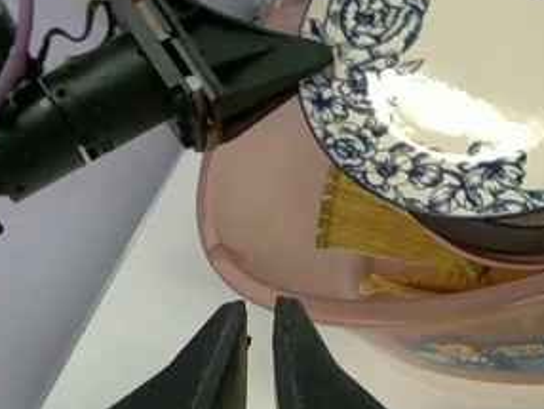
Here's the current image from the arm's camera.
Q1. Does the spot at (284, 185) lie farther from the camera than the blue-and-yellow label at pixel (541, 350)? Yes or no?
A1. Yes.

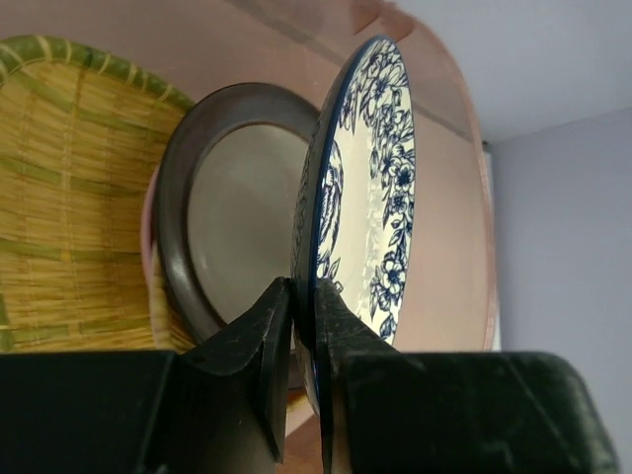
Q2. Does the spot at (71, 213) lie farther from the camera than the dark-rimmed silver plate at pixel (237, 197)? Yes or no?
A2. No.

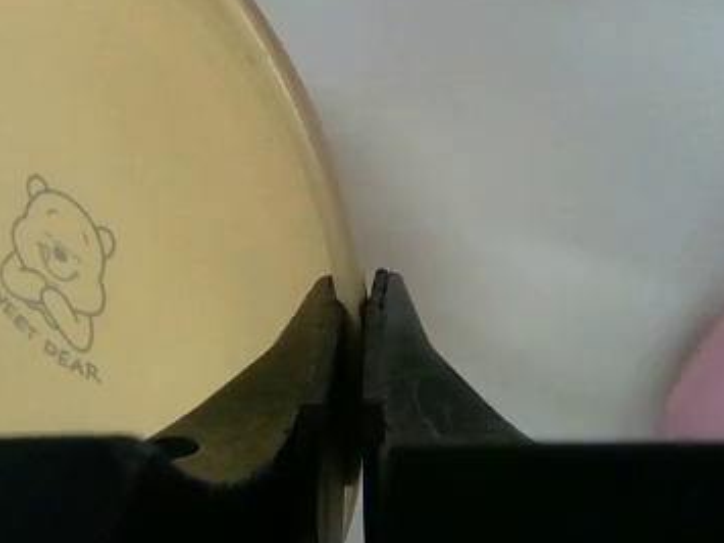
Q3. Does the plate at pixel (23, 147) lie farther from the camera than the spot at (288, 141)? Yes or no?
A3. Yes.

